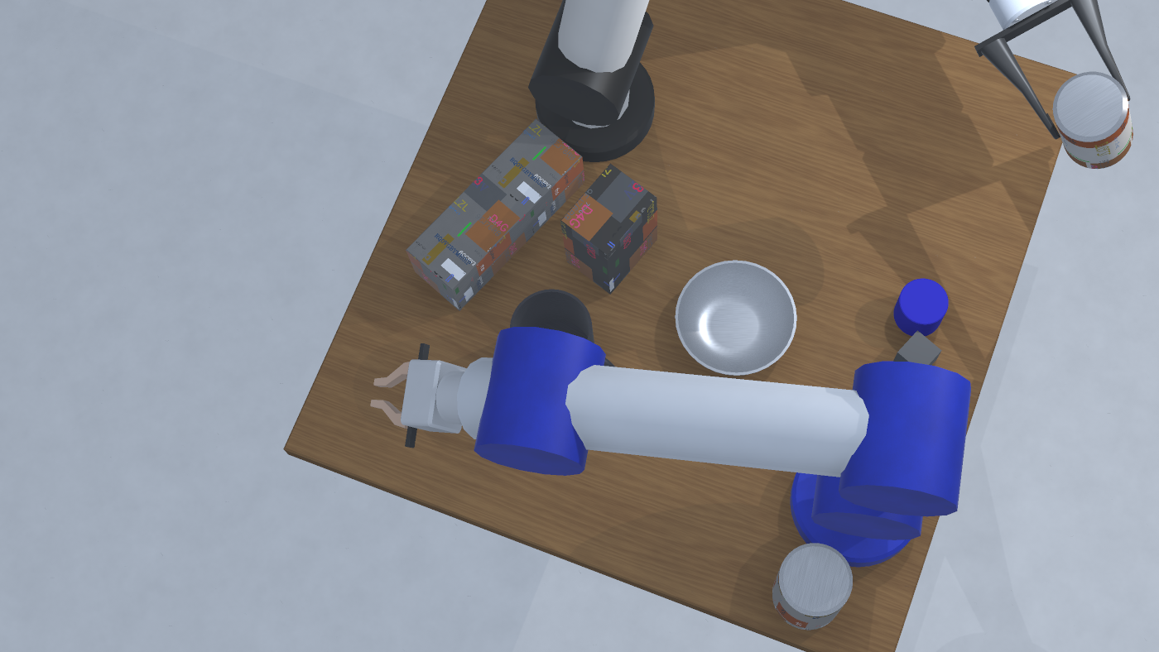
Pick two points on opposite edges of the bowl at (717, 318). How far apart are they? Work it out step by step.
Real span ≈ 13.3 cm
Edges: (675, 318), (795, 318)
Span in pixels = 795 − 675 = 120 px
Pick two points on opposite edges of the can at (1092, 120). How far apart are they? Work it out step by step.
Real span ≈ 6.4 cm
Edges: (1058, 132), (1128, 108)
Span in pixels = √((1128 − 1058)² + (132 − 108)²) = 74 px
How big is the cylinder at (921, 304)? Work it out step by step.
Real span ≈ 6.4 cm
Edges: (907, 334), (933, 281)
Span in pixels = √((933 − 907)² + (334 − 281)²) = 59 px
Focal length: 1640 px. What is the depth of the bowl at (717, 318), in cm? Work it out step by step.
Depth = focal length × real span / span in pixels = 1640 × 13.3 / 120 = 181.8 cm
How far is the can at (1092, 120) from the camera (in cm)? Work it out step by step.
Depth = focal length × real span / span in pixels = 1640 × 6.4 / 74 = 141.8 cm
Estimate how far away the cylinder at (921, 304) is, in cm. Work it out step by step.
Depth = focal length × real span / span in pixels = 1640 × 6.4 / 59 = 177.9 cm
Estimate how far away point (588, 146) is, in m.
1.879
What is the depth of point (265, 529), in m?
2.715
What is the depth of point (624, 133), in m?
1.882
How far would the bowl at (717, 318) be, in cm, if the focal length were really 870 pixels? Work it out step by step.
Depth = focal length × real span / span in pixels = 870 × 13.3 / 120 = 96.4 cm
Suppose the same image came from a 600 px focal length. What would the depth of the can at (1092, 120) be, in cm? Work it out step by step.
Depth = focal length × real span / span in pixels = 600 × 6.4 / 74 = 51.9 cm
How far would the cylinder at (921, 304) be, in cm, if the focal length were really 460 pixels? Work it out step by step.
Depth = focal length × real span / span in pixels = 460 × 6.4 / 59 = 49.9 cm
